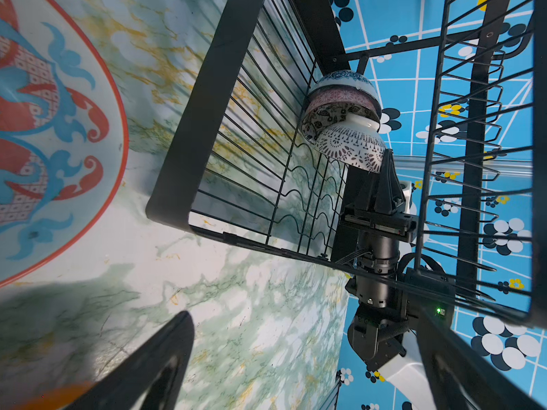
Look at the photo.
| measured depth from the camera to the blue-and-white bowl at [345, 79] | 0.30 m. |
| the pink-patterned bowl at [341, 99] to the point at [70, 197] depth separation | 0.16 m. |
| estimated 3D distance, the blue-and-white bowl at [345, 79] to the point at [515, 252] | 0.74 m. |
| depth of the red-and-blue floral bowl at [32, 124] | 0.14 m. |
